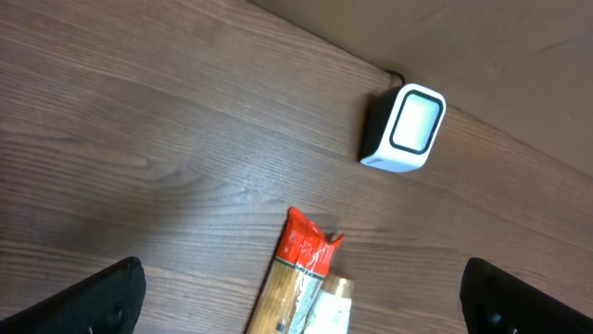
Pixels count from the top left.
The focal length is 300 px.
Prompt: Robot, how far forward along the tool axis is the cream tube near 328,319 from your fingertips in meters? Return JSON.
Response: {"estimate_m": 0.201}

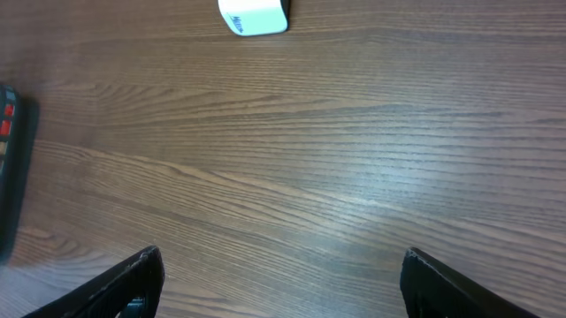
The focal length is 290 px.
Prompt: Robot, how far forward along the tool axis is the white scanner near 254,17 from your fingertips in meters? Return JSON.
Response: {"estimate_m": 0.365}

